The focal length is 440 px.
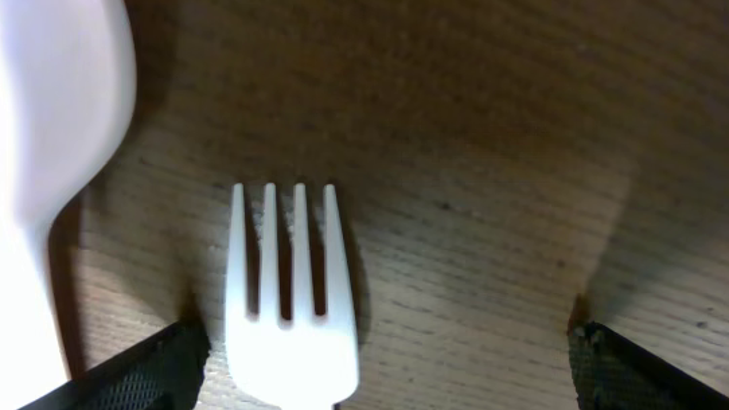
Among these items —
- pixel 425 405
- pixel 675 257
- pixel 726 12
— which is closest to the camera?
pixel 726 12

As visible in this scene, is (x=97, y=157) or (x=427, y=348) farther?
(x=427, y=348)

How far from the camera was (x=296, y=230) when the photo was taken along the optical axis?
0.258 feet

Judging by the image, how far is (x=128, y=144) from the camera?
0.238 ft

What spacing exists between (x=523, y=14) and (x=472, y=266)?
47 mm

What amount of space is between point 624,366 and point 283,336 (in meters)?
0.061

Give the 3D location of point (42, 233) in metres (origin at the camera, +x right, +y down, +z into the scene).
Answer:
(-0.056, 0.005, 0.078)

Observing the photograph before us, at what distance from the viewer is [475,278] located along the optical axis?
0.087 metres

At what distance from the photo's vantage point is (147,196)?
78 mm

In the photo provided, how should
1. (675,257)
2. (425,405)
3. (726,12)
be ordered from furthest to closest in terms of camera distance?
(425,405) → (675,257) → (726,12)

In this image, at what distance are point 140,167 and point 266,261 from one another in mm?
27

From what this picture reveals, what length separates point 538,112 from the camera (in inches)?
2.67

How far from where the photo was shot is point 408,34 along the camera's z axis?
0.062m

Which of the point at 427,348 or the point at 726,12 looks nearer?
the point at 726,12

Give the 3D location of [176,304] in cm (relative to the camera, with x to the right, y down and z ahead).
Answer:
(-3.9, 2.0, 9.2)

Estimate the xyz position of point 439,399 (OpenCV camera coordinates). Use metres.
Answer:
(0.019, 0.048, 0.109)

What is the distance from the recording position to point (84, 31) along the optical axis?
58 mm

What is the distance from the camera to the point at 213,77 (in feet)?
0.217

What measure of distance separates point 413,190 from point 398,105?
0.62 inches

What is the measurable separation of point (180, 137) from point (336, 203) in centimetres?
2.8

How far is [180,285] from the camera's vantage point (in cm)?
8.9

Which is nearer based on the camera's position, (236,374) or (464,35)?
(464,35)

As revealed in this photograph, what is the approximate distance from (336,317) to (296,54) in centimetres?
4.7
